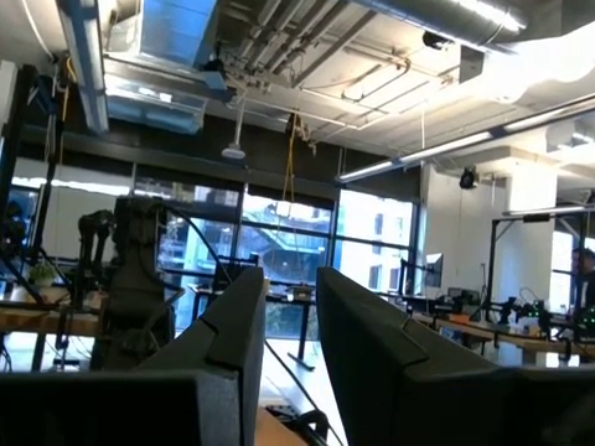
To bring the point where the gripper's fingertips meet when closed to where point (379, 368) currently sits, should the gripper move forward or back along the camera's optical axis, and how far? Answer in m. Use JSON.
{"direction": "back", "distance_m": 0.043}

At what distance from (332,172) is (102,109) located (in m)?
2.916

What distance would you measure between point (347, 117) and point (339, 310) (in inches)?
178.89

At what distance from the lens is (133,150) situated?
14.334ft

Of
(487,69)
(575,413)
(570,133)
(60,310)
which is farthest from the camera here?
(570,133)

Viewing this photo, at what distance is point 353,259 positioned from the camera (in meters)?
5.331

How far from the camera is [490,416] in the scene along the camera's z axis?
0.042 metres

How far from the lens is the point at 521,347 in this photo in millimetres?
2941

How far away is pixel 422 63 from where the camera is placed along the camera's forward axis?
350.8cm

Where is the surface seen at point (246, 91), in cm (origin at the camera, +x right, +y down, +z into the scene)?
(-50.4, -127.6, 384.3)

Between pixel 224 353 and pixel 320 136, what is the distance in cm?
516.9

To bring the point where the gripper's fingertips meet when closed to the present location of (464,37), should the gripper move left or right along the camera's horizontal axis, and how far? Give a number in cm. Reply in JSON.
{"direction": "right", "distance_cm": 96.7}

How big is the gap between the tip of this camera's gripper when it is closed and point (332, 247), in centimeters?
518.0

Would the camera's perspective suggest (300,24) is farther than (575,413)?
Yes

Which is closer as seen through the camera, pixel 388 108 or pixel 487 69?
pixel 487 69

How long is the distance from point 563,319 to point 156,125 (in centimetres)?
417.2

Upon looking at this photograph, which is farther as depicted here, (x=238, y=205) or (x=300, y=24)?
(x=238, y=205)

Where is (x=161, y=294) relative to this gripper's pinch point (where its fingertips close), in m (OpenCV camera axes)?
(-0.159, 0.066, 0.349)

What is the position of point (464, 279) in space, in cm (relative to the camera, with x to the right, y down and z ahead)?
(204.1, 69.4, 517.2)

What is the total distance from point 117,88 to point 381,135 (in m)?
2.959

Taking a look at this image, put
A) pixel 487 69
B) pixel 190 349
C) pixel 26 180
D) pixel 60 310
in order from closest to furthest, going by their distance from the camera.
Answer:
pixel 190 349
pixel 60 310
pixel 487 69
pixel 26 180

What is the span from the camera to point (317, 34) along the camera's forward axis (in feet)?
10.079

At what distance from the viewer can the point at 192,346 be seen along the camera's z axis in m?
0.064

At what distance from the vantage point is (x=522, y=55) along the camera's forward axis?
2613 millimetres

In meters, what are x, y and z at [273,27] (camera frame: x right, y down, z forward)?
(-0.189, -1.488, 3.037)

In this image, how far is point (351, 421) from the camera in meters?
0.081

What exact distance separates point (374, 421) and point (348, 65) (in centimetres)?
378.3
